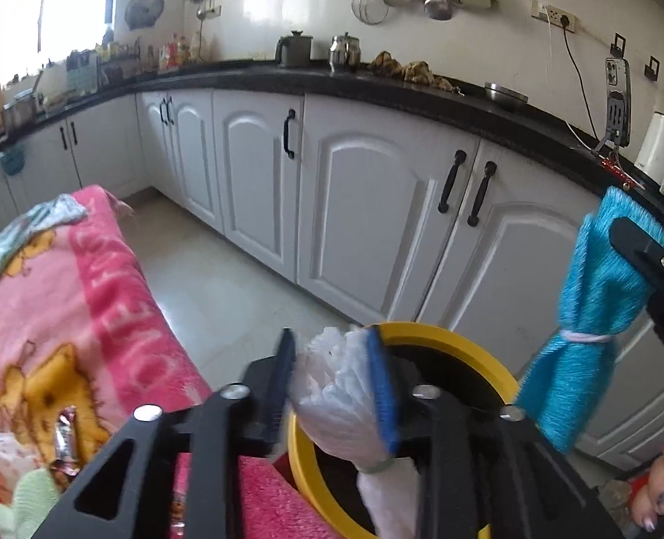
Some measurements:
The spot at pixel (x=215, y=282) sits 107.4 centimetres from the camera.
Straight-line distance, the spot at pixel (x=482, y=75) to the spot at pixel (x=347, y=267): 80.2 centimetres.
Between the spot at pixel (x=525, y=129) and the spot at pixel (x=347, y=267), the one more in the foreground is the spot at pixel (x=525, y=129).
